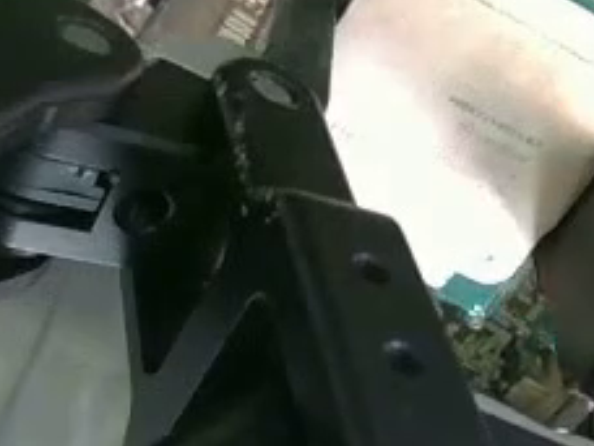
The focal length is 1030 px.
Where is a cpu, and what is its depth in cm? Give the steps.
Position in the image: (485, 129)
Edges: (335, 31), (584, 187)
Apparent size = sqrt((584 - 335)^2 + (187 - 31)^2) = 294 px
Actual size: about 4.2 cm
Distance = focal length * actual size / apparent size = 1030 * 4.2 / 294 = 14.7 cm
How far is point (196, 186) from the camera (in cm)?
10.7
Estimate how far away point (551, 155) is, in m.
0.144
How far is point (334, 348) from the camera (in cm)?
7.6
